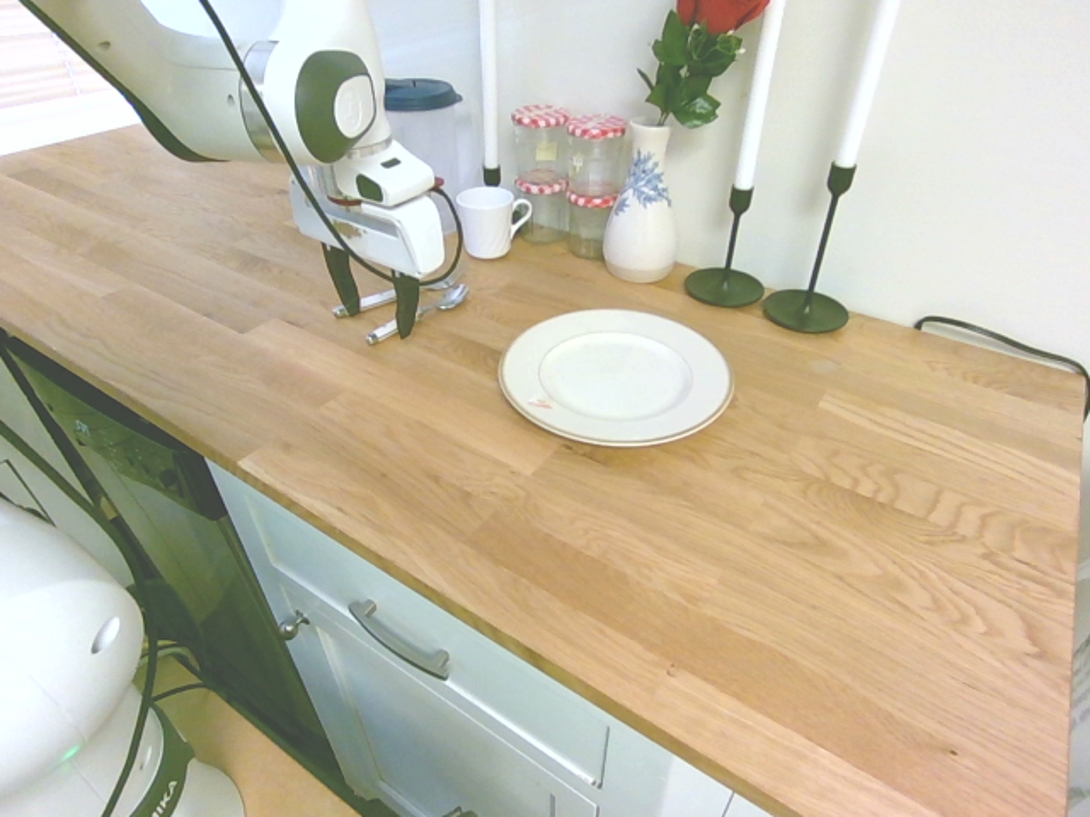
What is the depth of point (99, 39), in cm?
45.1
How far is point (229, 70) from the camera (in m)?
0.516
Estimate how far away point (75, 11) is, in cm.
41.4
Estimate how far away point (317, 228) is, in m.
0.739
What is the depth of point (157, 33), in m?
0.502
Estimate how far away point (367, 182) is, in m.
0.628
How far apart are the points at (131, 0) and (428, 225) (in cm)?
28.0
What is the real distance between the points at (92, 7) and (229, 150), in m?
0.137
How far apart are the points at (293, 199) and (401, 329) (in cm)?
18.1
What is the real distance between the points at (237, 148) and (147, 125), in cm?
7.1
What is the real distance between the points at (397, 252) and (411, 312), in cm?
8.9
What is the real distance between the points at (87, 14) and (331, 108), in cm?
15.9
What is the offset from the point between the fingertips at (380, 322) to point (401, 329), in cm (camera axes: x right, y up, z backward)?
3.2, -1.2, 3.6
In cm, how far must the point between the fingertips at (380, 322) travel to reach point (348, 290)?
5.2
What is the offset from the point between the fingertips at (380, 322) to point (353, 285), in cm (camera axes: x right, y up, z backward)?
-3.1, 4.4, 0.4
